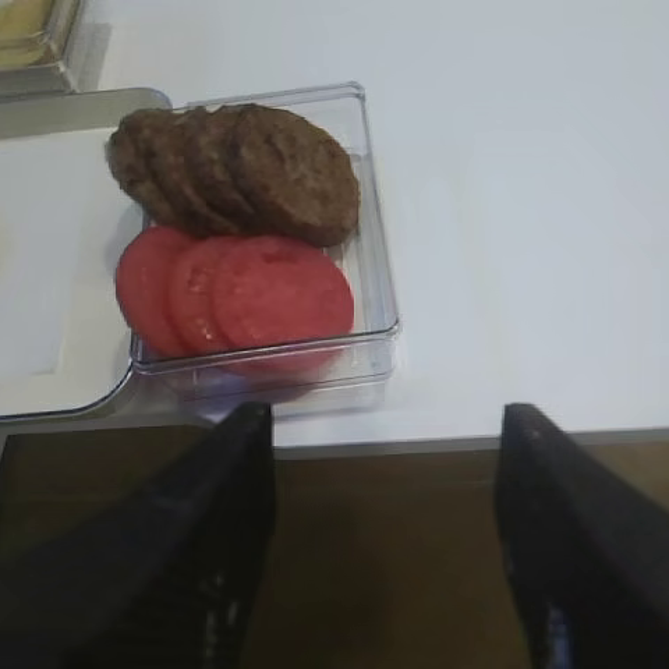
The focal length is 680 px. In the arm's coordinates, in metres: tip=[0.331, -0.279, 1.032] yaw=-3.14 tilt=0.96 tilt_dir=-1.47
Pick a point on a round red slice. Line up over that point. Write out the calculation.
Round red slice: at (148, 258)
Where the gripper would land: (448, 633)
Error right in the image ≈ -0.142 m
Error up in the image ≈ 0.166 m
Image right, in the arm's axes = (cos(yaw), sin(yaw)) = (cos(-3.14), sin(-3.14)) = (-1.000, -0.002)
Image up, in the arm's axes = (-sin(yaw), cos(yaw)) = (0.002, -1.000)
Move = error right · image right + error up · image up = -0.142 · (-1.000, -0.002) + 0.166 · (0.002, -1.000) = (0.142, -0.166) m
New position = tip + move = (0.331, -0.279) + (0.142, -0.166) = (0.473, -0.445) m
Distance to move = √(0.142² + (-0.166)²) = 0.218 m
Lined up before the move (within 0.02 m)? 0.218 ≥ 0.02, so no
